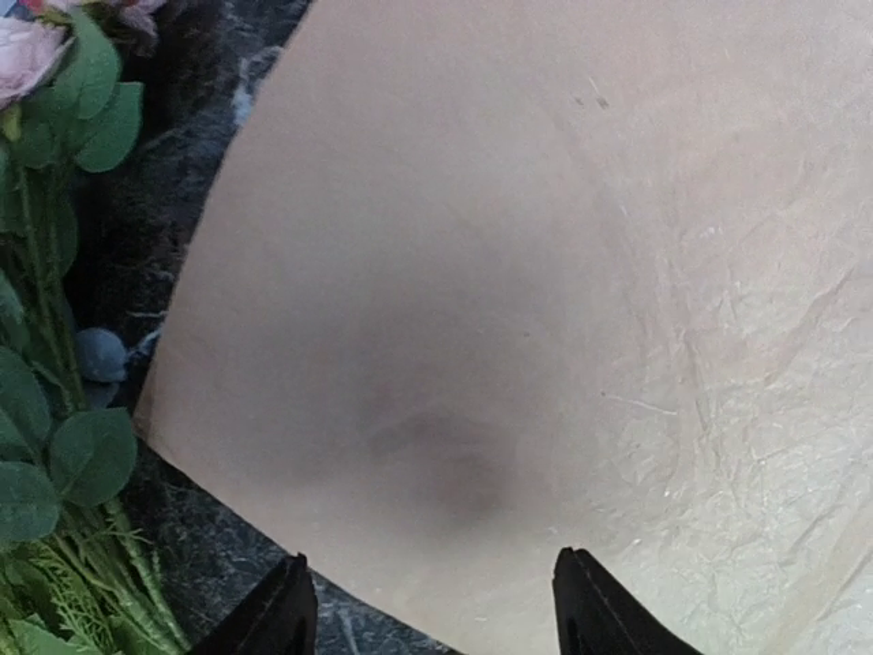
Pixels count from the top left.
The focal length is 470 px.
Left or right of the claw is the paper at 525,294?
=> I'm going with right.
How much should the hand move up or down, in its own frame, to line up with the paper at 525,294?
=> It's 1.8 inches up in the gripper's frame.
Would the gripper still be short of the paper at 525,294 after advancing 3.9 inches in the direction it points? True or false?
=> False
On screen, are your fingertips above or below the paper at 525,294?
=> In the frame, the fingertips are below the paper at 525,294.
